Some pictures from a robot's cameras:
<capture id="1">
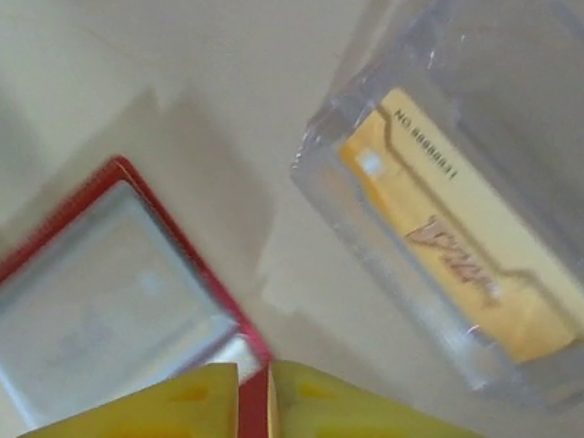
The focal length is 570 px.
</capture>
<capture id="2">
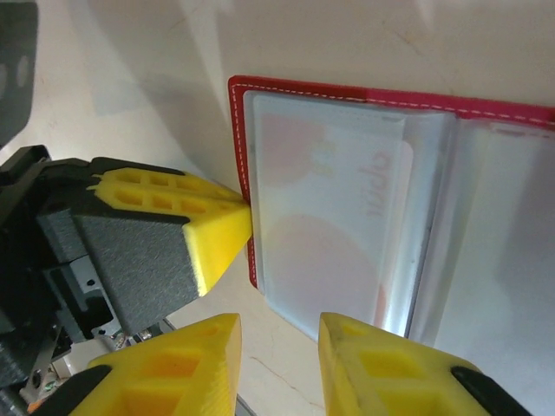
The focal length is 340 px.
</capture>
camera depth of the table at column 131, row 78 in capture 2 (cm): 20
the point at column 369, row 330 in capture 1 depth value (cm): 21
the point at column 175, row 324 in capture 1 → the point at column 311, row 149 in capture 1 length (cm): 8
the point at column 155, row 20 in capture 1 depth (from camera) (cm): 22
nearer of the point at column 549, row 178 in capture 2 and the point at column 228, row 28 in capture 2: point at column 549, row 178 in capture 2
